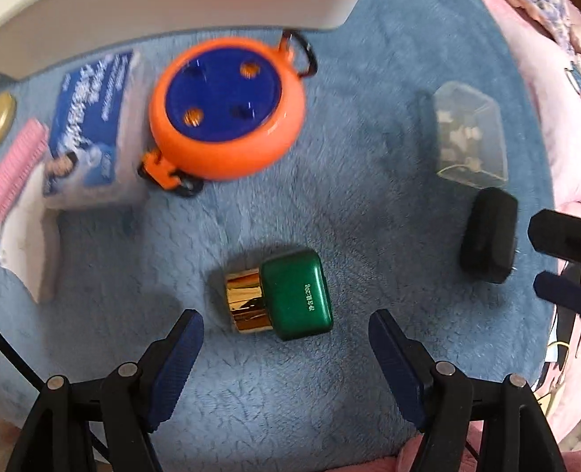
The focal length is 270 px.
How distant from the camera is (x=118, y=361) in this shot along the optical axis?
0.131 metres

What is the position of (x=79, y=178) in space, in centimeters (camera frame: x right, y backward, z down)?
(-10.2, -10.1, -2.9)

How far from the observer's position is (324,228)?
145 mm

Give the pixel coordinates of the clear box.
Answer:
(470, 134)

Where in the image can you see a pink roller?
[14, 168]

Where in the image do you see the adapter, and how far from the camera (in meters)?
(490, 234), 0.135 meters

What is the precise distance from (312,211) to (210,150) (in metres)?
0.062

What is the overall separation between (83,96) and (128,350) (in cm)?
14.9

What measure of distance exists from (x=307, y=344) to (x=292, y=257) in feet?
0.197

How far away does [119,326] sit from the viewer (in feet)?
0.434

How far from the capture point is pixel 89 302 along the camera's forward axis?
13.0 cm

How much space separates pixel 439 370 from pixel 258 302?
0.252ft

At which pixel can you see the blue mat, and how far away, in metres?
(327, 168), 0.145 metres

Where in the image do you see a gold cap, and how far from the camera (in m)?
(247, 302), 0.115 m

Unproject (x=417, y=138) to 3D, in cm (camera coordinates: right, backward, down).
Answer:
(8.0, -15.1, -6.2)

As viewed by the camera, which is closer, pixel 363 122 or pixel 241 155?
pixel 241 155

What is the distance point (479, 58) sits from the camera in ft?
0.525

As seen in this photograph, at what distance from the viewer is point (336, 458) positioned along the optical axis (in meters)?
0.144

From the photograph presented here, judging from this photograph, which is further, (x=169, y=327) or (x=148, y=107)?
(x=169, y=327)

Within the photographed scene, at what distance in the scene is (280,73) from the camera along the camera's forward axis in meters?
0.110

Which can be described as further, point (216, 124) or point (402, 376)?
point (216, 124)

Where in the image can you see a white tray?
[176,3]

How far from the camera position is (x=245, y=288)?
0.381ft
